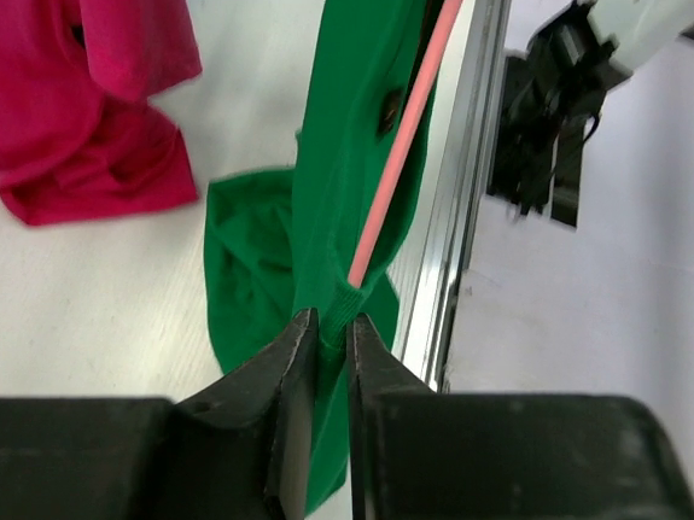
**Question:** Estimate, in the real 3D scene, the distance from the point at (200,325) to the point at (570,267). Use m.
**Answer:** Approximately 0.387 metres.

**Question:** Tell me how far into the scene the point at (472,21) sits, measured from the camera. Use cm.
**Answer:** Approximately 59.9 centimetres.

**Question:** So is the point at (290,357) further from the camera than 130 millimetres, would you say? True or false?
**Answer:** False.

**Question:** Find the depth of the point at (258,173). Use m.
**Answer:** Approximately 0.441 metres.

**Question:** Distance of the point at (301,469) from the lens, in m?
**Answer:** Approximately 0.109 metres.

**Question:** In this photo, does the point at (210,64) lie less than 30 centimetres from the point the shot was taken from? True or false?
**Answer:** False.

